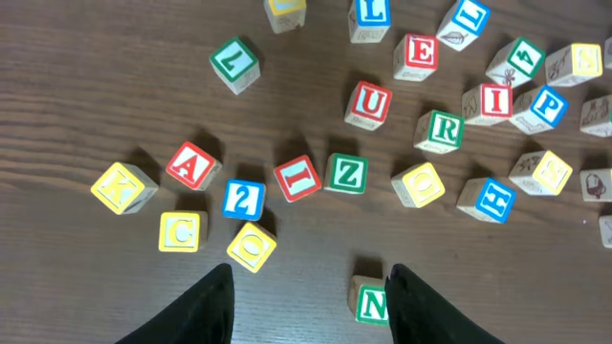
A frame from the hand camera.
Tearing strips off a print of this image starting at its top, which of the wooden block at (251, 247) or the wooden cube at (415, 55) is torn away first?
The wooden cube.
Is it false that the wooden cube at (415, 55) sits left of the photo's centre?
Yes.
Which way should I push the wooden block at (251, 247) to get it farther from the wooden cube at (415, 55): right or left, from the camera's view?
Left.
